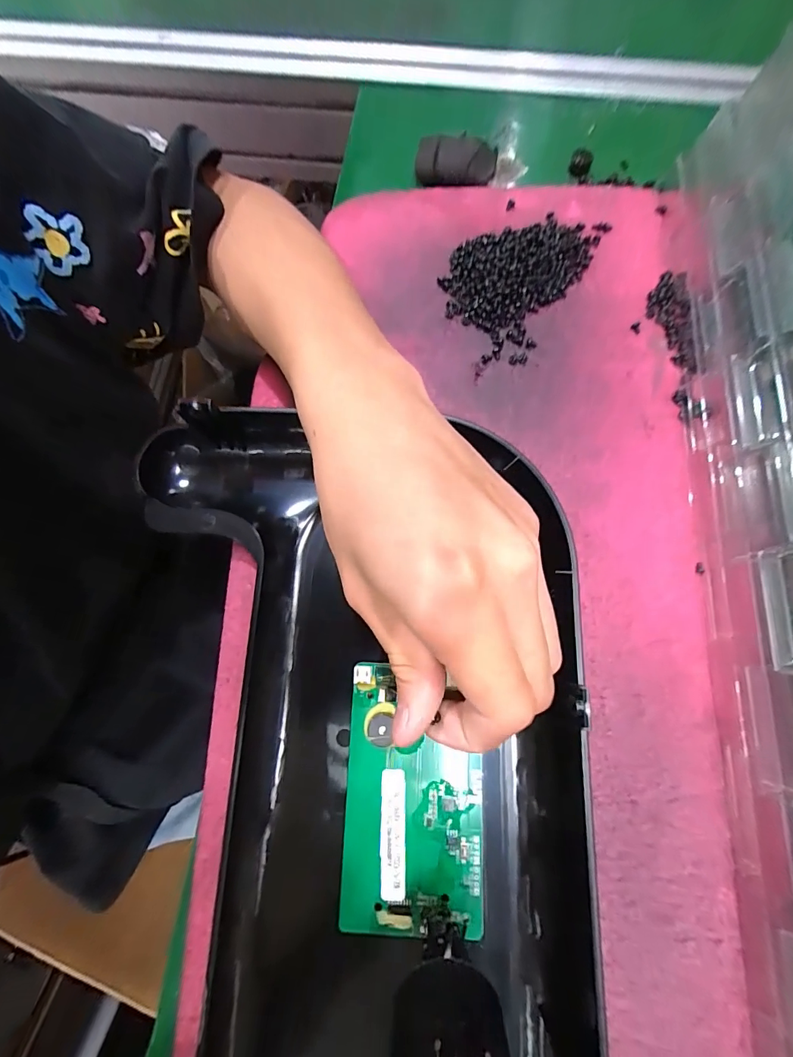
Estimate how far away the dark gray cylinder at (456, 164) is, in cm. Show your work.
Endpoints: (415, 160), (497, 160)
Real size ~ 5.5 cm
Size in the image = 497 - 415 = 82 px
Focal length ~ 420 px
Depth = focal length * real size / size in the image = 420 * 5.5 / 82 = 28.2 cm
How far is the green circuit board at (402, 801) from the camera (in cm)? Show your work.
Endpoints: (384, 662), (370, 935)
Real size ~ 12.1 cm
Size in the image = sqrt((384 - 370)**2 + (935 - 662)**2) = 273 px
Depth = focal length * real size / size in the image = 420 * 12.1 / 273 = 18.6 cm
